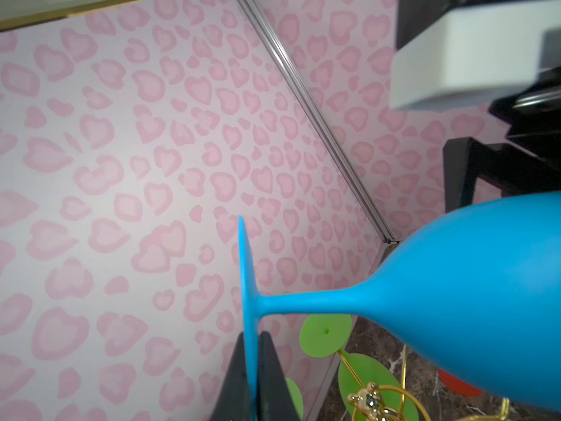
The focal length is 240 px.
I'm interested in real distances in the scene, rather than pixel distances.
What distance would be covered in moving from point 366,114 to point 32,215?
811 millimetres

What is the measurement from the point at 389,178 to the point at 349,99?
271 mm

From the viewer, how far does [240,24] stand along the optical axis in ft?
2.237

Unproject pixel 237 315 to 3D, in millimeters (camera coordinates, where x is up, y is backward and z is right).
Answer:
(-220, -517, -99)

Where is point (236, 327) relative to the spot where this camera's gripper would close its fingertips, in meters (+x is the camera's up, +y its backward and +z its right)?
(-0.189, -0.417, -0.087)

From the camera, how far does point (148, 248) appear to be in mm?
431

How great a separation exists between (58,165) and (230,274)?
14.94 inches

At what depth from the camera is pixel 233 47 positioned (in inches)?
25.69

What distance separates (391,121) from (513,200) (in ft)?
2.235

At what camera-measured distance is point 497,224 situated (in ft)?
0.330

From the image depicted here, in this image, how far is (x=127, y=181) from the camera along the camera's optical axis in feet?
1.415

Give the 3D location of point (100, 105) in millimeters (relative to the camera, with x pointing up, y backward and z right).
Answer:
(195, -425, -356)

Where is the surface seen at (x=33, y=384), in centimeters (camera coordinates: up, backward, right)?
(-23.8, -30.0, -36.0)

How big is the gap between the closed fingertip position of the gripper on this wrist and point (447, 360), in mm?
75

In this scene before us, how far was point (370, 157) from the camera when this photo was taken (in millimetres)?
801

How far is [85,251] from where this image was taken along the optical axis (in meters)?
0.368

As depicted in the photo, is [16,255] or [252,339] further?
[16,255]

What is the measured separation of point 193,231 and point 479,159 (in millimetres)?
463

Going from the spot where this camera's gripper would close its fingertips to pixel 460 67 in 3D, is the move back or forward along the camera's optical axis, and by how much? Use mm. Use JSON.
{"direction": "back", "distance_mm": 18}

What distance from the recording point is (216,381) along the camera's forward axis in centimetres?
46.2

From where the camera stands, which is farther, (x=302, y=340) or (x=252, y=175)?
(x=252, y=175)

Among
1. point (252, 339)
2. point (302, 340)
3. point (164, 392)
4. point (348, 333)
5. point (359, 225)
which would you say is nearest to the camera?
point (252, 339)

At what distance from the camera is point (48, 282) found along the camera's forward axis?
0.331m

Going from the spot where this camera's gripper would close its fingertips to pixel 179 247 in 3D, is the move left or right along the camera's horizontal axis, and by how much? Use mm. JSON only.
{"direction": "left", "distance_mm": 200}

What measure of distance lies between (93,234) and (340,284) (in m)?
0.646

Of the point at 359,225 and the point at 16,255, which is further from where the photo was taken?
the point at 359,225

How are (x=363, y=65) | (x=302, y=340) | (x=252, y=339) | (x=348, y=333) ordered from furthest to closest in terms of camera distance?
(x=363, y=65), (x=302, y=340), (x=348, y=333), (x=252, y=339)
